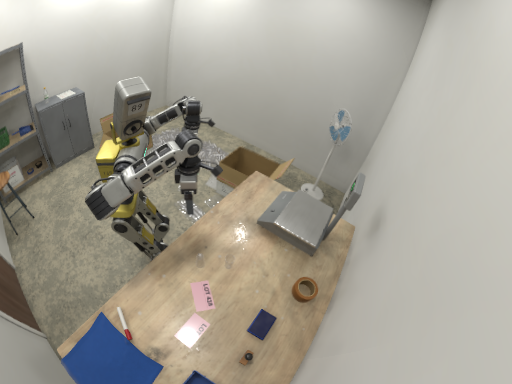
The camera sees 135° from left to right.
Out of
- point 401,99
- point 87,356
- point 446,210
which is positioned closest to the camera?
point 446,210

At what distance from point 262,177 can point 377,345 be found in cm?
117.9

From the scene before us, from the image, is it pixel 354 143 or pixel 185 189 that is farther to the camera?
pixel 354 143

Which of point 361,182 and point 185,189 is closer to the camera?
point 185,189

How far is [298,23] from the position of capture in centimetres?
206.2

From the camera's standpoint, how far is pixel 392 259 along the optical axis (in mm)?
540

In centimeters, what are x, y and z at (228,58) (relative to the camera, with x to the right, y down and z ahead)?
(-41.1, -199.4, 280.0)

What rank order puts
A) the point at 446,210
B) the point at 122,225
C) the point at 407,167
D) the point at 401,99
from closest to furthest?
the point at 446,210 < the point at 407,167 < the point at 122,225 < the point at 401,99

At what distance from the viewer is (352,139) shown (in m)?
2.534

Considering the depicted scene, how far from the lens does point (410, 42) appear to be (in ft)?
5.007

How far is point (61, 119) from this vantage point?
188.7cm

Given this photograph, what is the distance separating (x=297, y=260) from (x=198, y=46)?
3.512 meters

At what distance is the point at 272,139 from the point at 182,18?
2690mm

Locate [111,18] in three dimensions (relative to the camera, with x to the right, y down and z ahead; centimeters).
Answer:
(-211.4, -253.8, 193.2)

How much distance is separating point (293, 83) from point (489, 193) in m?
2.723

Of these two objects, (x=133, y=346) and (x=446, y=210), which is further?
(x=133, y=346)

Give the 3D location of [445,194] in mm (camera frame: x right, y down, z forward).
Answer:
(478, 6, 400)

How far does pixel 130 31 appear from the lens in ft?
7.711

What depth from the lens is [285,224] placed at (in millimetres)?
1015

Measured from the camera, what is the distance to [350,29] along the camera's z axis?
5.945ft

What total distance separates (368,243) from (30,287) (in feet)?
8.662

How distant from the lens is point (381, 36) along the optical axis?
5.492 ft

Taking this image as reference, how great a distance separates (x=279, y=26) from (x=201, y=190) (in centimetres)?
230.4
